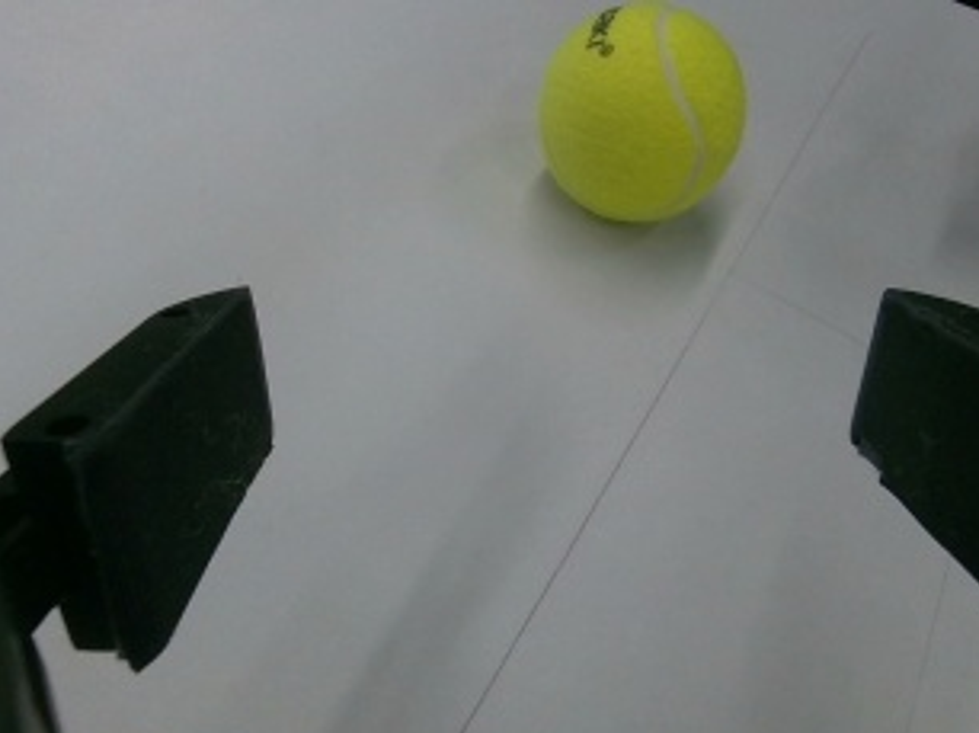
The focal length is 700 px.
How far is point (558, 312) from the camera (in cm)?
22.0
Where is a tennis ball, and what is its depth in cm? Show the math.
Pixel: (644, 91)
Endpoints: (542, 112), (743, 112)
Span in pixels = 743 - 542 = 201 px
True span ≈ 6.0 cm
Depth = focal length * true span / span in pixels = 700 * 6.0 / 201 = 20.9 cm
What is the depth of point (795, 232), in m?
0.255
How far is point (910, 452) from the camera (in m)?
0.086
